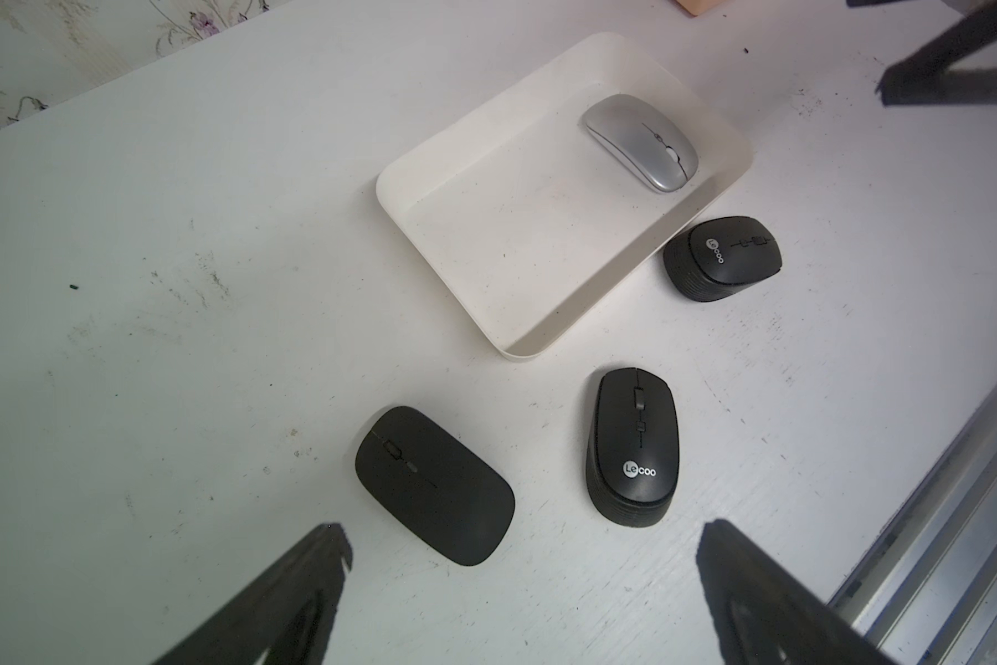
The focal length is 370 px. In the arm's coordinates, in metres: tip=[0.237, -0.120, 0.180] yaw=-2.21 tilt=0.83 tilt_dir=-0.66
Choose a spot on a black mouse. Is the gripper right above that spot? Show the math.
Black mouse: pixel (441, 490)
Where the gripper would land: (520, 501)
Gap right in the picture ≈ -0.052 m
Gap up in the picture ≈ 0.008 m
Picture right, in the arm's axes = (cos(yaw), sin(yaw)) = (cos(-2.21), sin(-2.21)) = (-0.597, -0.803)
Picture up, in the arm's axes = (-sin(yaw), cos(yaw)) = (0.803, -0.597)
Move = gap right · picture right + gap up · picture up = -0.052 · (-0.597, -0.803) + 0.008 · (0.803, -0.597) = (0.037, 0.037) m
New position = tip + move = (0.237, -0.120) + (0.037, 0.037) = (0.274, -0.083) m
Distance to move = √(0.037² + 0.037²) = 0.052 m
Lined up (within 0.02 m)? 0.052 ≥ 0.02, so no
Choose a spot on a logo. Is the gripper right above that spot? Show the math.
Logo: pixel (633, 469)
Where the gripper would land: (520, 501)
Gap right in the picture ≈ 0.071 m
Gap up in the picture ≈ 0.019 m
Picture right, in the arm's axes = (cos(yaw), sin(yaw)) = (cos(-2.21), sin(-2.21)) = (-0.597, -0.803)
Picture up, in the arm's axes = (-sin(yaw), cos(yaw)) = (0.803, -0.597)
Move = gap right · picture right + gap up · picture up = 0.071 · (-0.597, -0.803) + 0.019 · (0.803, -0.597) = (-0.027, -0.068) m
New position = tip + move = (0.237, -0.120) + (-0.027, -0.068) = (0.210, -0.188) m
Distance to move = √((-0.027)² + (-0.068)²) = 0.073 m
Lined up (within 0.02 m)? 0.073 ≥ 0.02, so no
